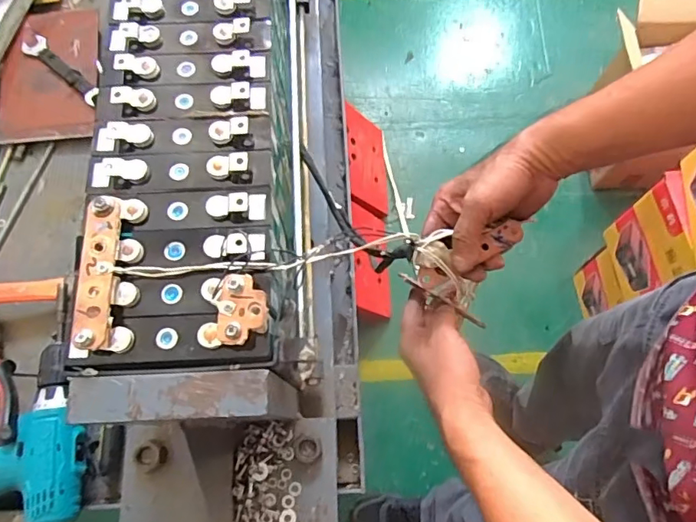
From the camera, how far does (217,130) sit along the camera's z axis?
0.387 metres

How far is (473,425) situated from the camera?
1.385 ft

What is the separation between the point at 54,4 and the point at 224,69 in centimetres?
56.6

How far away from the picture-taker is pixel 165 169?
0.381 meters

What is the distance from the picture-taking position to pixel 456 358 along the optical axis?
46.6 cm

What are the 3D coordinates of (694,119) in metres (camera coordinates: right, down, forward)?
(0.247, -0.100, 0.365)

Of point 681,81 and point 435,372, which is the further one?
point 435,372

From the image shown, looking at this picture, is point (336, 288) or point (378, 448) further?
point (378, 448)

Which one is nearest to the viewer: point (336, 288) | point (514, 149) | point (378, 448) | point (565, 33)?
point (514, 149)

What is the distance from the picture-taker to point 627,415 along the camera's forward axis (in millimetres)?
487

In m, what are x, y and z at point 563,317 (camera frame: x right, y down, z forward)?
(0.548, 0.144, 1.306)

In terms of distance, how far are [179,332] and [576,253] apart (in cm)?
136.5

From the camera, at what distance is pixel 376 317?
4.258 ft

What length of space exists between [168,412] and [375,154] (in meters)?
1.187

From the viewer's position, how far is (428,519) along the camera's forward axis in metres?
1.036

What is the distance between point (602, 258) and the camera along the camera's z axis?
117.5 centimetres

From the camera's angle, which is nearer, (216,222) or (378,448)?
(216,222)

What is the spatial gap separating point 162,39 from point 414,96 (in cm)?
124.2

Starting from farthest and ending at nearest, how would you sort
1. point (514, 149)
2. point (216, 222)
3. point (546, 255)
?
point (546, 255) > point (514, 149) > point (216, 222)

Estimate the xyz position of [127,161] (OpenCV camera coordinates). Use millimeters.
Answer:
(-160, -72, 374)

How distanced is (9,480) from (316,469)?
313 millimetres

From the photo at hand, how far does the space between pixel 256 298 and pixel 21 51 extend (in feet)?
2.127

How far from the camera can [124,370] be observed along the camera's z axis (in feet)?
1.105
